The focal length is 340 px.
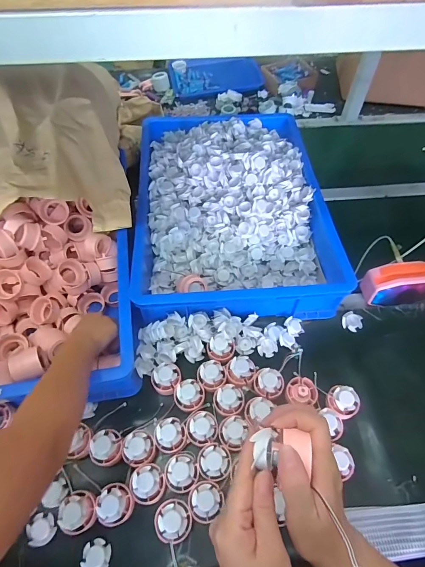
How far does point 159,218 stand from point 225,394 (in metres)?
0.390

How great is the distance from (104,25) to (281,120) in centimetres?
69.9

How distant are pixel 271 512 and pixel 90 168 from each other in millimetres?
619

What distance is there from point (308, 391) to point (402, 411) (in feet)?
0.556

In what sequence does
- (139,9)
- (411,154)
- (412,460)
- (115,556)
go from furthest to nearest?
(411,154) → (412,460) → (115,556) → (139,9)

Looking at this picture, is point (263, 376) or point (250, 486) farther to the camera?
point (263, 376)

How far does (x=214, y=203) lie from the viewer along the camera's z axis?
0.731 meters

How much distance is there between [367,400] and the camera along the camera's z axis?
60.8cm

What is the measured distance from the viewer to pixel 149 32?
0.319 metres

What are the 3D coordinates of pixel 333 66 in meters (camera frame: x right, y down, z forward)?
(0.451, -0.811, 1.264)

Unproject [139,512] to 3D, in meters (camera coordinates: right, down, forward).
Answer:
(-0.110, 0.345, 0.510)

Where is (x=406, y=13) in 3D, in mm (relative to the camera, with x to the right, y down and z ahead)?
(191, -266, 333)

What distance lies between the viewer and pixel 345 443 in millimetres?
563

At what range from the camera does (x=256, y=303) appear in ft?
2.235

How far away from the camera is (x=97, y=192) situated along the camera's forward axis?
2.149 feet

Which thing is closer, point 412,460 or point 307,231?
point 412,460

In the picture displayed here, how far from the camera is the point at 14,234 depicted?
62.2 cm

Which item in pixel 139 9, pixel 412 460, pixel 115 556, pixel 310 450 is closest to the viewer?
pixel 310 450

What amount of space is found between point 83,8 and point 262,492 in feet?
1.460

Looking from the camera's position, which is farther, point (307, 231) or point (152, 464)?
point (307, 231)

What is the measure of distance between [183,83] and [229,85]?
166 millimetres

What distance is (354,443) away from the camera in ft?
1.857

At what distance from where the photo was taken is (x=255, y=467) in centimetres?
29.0
